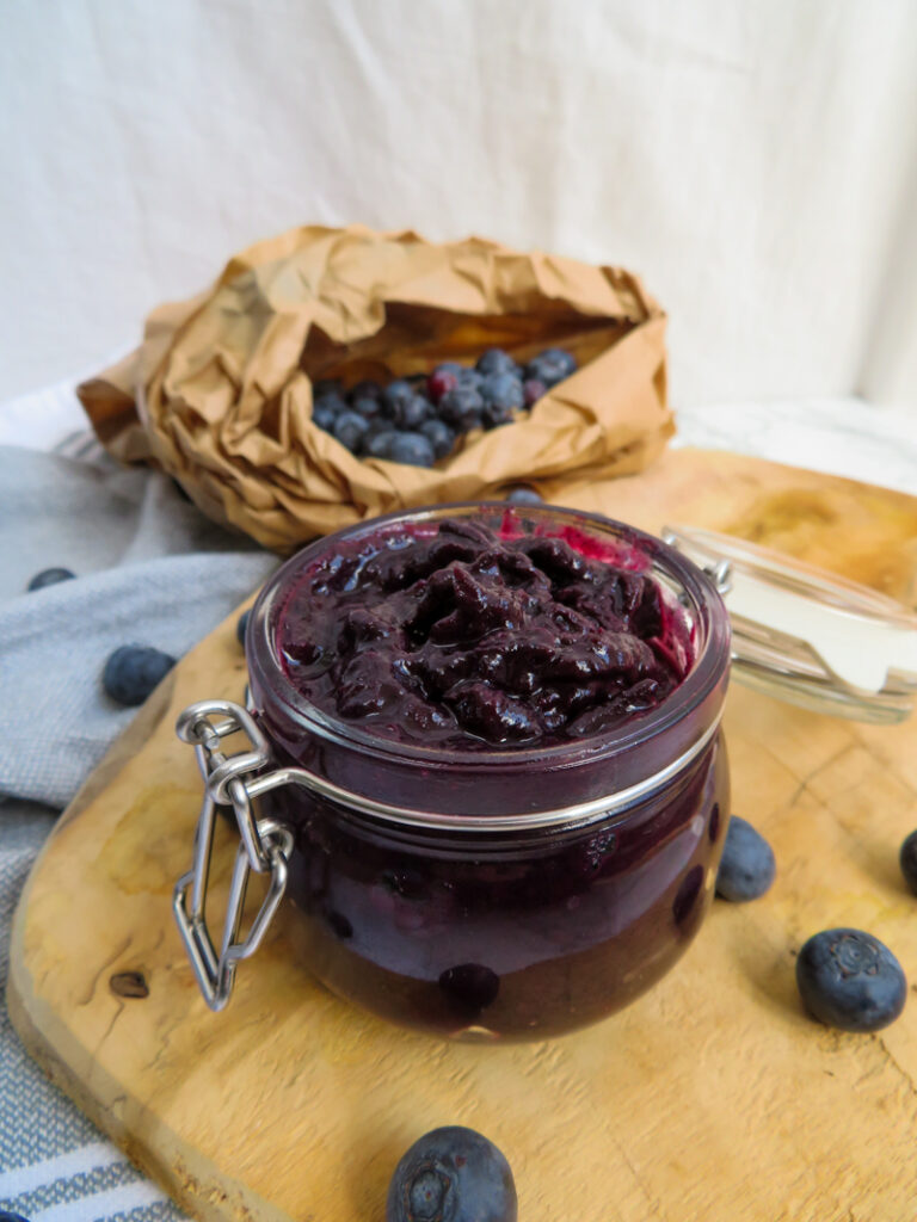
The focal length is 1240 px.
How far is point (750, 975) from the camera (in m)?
0.233
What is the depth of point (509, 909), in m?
0.192
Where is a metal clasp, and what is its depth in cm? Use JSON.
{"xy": [248, 855], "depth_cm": 19.3}
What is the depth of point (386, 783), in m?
0.185
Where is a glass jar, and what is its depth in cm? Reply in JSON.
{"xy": [500, 828], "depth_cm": 18.5}
